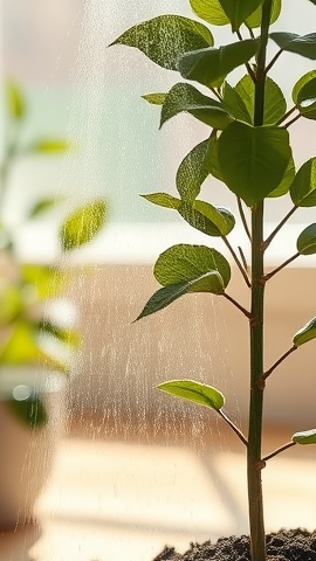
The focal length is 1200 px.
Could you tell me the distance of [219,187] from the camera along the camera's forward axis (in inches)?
46.2

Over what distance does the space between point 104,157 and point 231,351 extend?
16 centimetres

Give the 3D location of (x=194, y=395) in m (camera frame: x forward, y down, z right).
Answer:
(0.66, 0.06, 0.02)

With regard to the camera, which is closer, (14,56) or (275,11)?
(275,11)

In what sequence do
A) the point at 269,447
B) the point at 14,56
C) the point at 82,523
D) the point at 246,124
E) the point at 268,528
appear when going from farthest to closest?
the point at 14,56, the point at 269,447, the point at 268,528, the point at 82,523, the point at 246,124

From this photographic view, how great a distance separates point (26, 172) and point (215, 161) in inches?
61.8

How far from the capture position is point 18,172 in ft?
7.10

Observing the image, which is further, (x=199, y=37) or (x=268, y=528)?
(x=268, y=528)

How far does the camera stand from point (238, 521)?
0.83 m

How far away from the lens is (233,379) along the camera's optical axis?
2.38 feet

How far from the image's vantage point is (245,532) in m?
0.80

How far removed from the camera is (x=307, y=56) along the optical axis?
59 cm

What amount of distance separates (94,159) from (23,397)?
0.69 meters

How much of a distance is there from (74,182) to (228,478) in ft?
0.70

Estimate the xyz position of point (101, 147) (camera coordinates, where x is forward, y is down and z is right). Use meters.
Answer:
(0.64, -0.07, -0.03)

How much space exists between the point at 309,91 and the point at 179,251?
0.37ft

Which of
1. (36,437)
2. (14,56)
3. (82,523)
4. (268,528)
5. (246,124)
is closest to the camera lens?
(246,124)

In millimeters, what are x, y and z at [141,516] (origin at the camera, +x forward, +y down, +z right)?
(709, 136, -10)

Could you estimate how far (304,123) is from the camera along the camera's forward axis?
5.93 feet

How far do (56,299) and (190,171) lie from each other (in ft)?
0.42

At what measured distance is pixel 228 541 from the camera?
744mm

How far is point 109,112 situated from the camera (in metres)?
0.64

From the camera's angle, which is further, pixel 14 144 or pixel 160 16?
pixel 14 144
